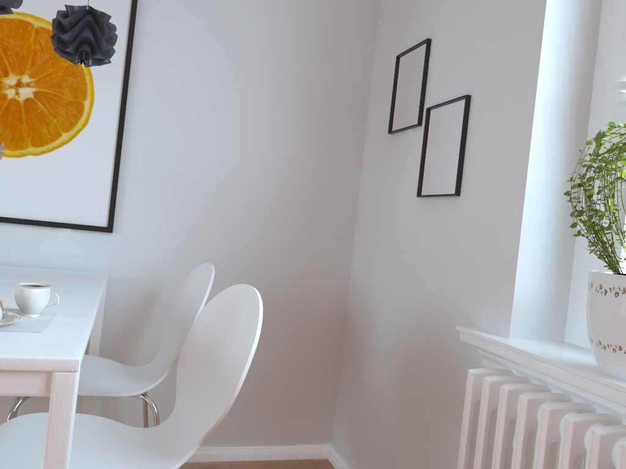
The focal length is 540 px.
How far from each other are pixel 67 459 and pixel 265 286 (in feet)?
4.80

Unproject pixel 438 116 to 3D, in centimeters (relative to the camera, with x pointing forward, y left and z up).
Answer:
(188, -49, 39)

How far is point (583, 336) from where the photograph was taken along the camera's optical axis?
4.70ft

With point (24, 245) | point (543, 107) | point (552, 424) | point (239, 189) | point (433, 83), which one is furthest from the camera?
point (239, 189)

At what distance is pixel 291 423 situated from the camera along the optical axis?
243 centimetres

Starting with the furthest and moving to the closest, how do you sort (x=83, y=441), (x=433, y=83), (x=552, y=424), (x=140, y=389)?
(x=433, y=83) > (x=140, y=389) > (x=83, y=441) > (x=552, y=424)

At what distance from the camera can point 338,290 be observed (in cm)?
247

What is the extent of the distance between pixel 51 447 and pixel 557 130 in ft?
4.59

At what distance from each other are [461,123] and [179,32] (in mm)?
1214

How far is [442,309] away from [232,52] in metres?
1.36

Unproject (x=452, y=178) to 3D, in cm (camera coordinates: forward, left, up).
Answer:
(176, -50, 16)

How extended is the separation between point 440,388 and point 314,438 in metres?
0.95

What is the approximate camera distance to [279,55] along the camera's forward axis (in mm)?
2351

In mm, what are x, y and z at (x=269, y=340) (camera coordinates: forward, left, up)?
(2386, 118, -494)

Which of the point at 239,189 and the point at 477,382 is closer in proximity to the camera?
the point at 477,382

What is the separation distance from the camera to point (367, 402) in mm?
2190

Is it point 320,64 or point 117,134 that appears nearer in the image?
point 117,134

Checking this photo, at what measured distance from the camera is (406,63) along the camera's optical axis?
2.15 metres

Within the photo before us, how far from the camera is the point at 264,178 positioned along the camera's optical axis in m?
2.35

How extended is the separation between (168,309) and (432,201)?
3.57ft

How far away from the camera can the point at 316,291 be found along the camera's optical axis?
2441 millimetres

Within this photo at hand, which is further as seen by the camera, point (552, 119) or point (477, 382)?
point (552, 119)

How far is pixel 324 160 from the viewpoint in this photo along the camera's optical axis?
2.43m
